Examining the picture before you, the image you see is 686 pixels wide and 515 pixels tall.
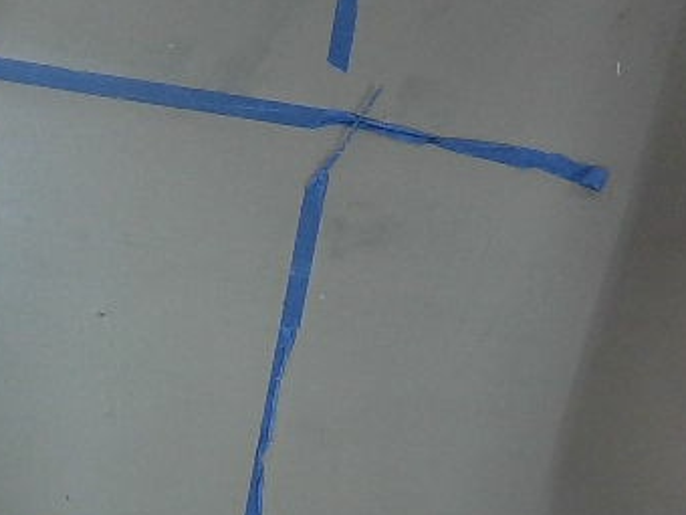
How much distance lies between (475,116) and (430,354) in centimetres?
11.6

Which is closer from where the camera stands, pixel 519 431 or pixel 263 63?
pixel 263 63

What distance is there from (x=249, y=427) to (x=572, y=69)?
0.228 metres

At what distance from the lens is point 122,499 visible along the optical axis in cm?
46.6

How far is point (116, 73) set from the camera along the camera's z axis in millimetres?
424

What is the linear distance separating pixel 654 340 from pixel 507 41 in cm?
16.4

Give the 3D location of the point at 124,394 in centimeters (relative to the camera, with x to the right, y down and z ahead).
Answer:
(-10.8, 6.8, 45.5)

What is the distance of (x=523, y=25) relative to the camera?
44.2cm

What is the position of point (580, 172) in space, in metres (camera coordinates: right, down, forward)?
(0.110, -0.039, 0.459)

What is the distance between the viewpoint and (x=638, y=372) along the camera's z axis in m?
0.484

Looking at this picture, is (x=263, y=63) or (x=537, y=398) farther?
(x=537, y=398)

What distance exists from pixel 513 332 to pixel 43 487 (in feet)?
0.817

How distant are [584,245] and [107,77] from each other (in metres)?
0.238

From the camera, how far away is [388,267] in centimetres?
45.8

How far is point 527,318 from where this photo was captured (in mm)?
471

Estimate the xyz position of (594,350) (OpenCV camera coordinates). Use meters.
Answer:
(0.123, 0.046, 0.479)

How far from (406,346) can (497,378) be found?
0.161 ft

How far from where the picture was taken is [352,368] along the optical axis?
46.6cm

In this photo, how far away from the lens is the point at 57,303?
44.1 cm

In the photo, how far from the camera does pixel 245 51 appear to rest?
0.429 meters

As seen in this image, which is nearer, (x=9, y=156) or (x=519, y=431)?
(x=9, y=156)
